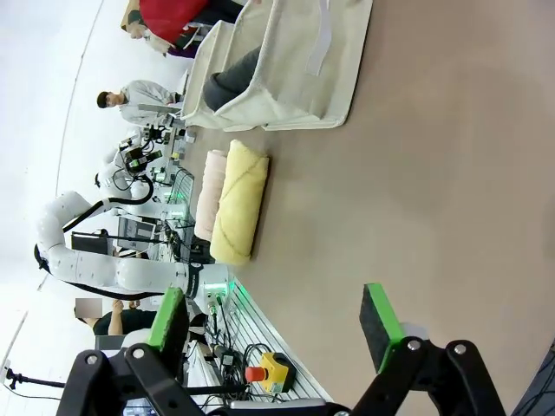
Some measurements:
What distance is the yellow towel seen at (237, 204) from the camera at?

The depth is 0.556 metres.

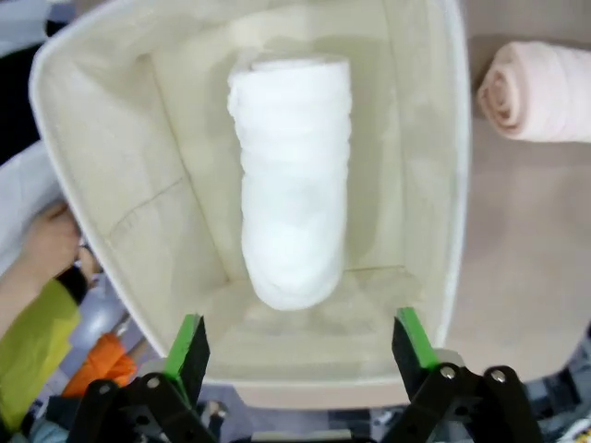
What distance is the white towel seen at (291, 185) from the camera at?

The depth is 0.218 metres.

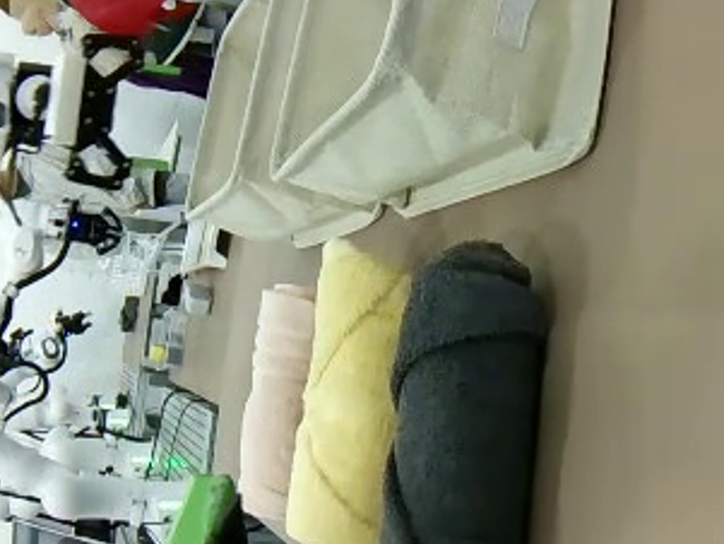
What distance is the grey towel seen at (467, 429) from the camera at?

The depth is 0.446 metres.

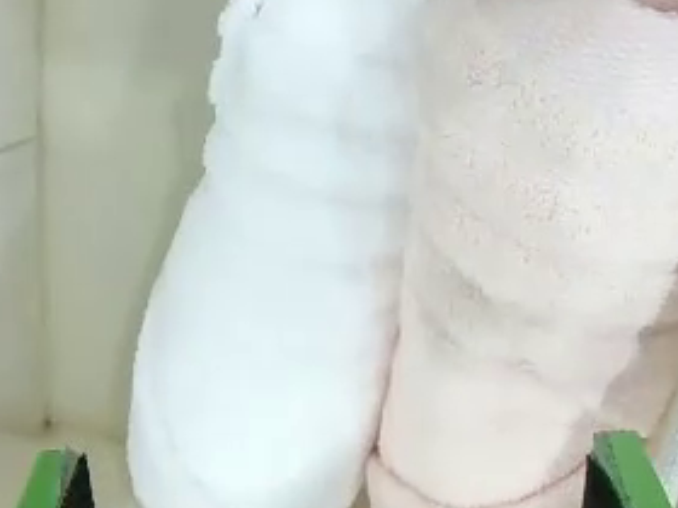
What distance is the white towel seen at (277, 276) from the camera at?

The depth is 0.229 metres.

